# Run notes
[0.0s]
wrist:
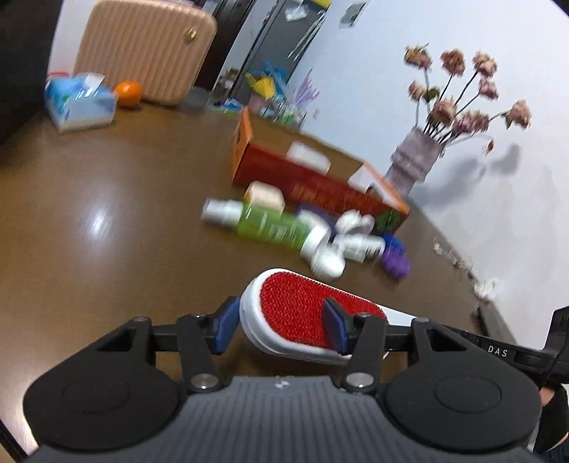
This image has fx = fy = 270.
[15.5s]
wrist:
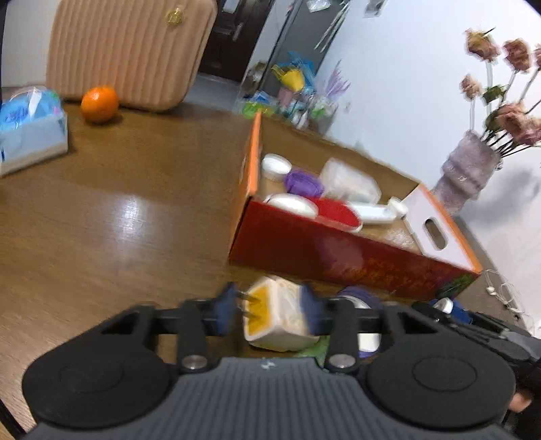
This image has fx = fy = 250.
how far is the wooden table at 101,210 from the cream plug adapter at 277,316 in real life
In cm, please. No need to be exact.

18 cm.

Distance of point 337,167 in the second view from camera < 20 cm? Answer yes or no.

No.

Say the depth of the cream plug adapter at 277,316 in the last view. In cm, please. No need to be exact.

13 cm.

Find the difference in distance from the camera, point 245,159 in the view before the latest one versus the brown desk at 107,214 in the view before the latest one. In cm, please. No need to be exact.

12 cm.

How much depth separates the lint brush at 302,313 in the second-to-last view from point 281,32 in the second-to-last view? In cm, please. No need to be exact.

217 cm.

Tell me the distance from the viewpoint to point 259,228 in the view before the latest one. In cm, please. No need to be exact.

29 cm.

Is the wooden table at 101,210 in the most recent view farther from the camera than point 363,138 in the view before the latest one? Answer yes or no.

No.

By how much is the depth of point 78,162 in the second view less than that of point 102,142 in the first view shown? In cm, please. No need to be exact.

7 cm.

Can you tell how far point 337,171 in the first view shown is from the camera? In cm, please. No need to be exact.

62 cm.

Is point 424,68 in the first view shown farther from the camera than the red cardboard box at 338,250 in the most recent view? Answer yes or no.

Yes.

